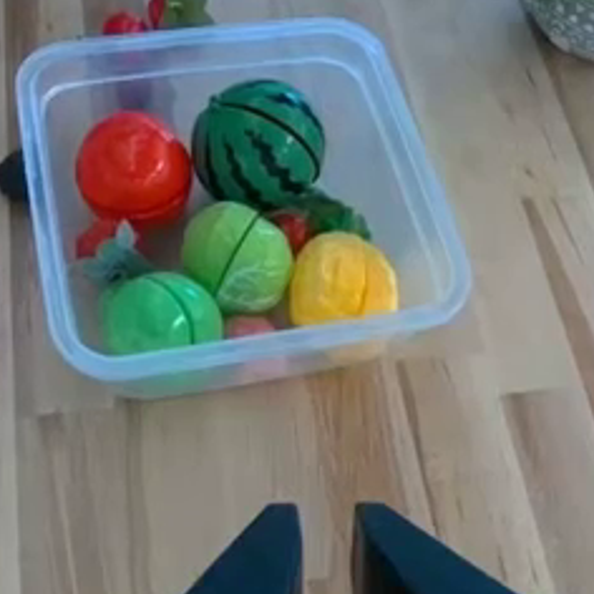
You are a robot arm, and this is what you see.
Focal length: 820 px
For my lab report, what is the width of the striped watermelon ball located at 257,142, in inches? 2.5 inches
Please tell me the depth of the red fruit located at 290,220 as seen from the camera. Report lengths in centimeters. 39.6 centimeters
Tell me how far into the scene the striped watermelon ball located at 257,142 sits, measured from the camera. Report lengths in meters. 0.379 meters
